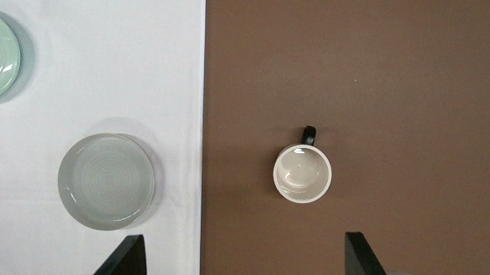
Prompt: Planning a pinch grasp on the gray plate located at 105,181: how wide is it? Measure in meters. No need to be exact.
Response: Width-wise, the gray plate located at 105,181 comes in at 0.18 m.

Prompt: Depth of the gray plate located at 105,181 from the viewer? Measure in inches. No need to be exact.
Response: The distance between the lens and the gray plate located at 105,181 is 25 in.

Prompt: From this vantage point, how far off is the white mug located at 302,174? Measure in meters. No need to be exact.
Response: The white mug located at 302,174 is at a depth of 0.63 m.

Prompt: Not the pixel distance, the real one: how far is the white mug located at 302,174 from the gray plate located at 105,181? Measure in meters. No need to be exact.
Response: As the crow flies, the white mug located at 302,174 to the gray plate located at 105,181 is 0.37 m.

